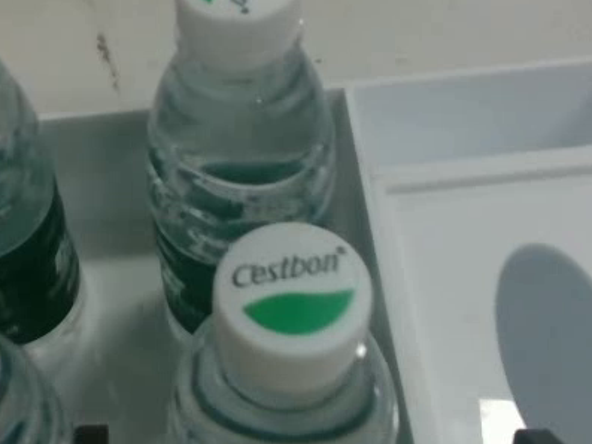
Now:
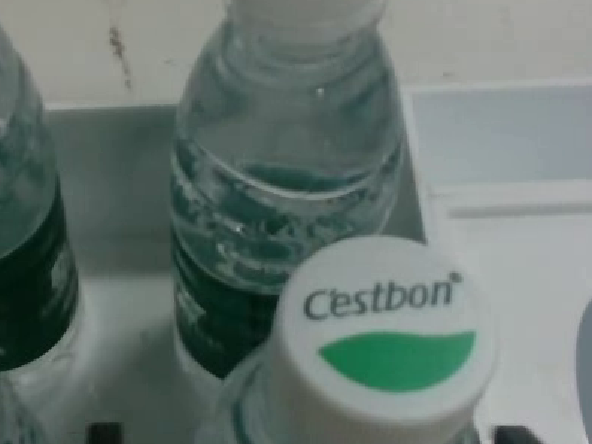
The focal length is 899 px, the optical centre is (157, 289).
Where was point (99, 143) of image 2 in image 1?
[90, 145]
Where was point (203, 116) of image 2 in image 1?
[167, 128]
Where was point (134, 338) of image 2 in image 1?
[132, 312]
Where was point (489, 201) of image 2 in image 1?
[422, 178]
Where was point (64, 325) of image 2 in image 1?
[69, 303]
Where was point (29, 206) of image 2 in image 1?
[32, 205]
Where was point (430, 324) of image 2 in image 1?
[322, 285]
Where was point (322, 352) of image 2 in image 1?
[246, 310]
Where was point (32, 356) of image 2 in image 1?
[43, 331]
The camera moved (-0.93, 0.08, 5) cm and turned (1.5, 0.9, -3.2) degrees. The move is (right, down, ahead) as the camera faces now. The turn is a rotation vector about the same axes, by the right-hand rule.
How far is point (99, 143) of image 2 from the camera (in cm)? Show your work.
Same point in image 1: (90, 145)
Lens distortion: small
Without the rotation = (90, 145) rotated by (-1.5, -0.9, 3.2) degrees = (84, 165)
Shift in y = 165 - 143 = 22 px
Pixels from centre = 165 - 289 = -124 px
Depth = (focal length * move down - pixels from centre * move ahead) / shift = (899 * 0.08 - (-124) * 5) / 22 = (71.92 - (-620)) / 22 = 691.92 / 22 = 31.5 cm
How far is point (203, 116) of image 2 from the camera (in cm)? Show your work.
Same point in image 1: (167, 128)
Lens distortion: small
Without the rotation = (167, 128) rotated by (-1.5, -0.9, 3.2) degrees = (161, 153)
Shift in x = 161 - 203 = -42 px
Pixels from centre = 161 - 157 = 4 px
Depth = (focal length * move right - pixels from centre * move ahead) / shift = (899 * (-0.93) - 4 * 5) / (-42) = (-836.07 - 20) / (-42) = -856.07 / (-42) = 20.4 cm
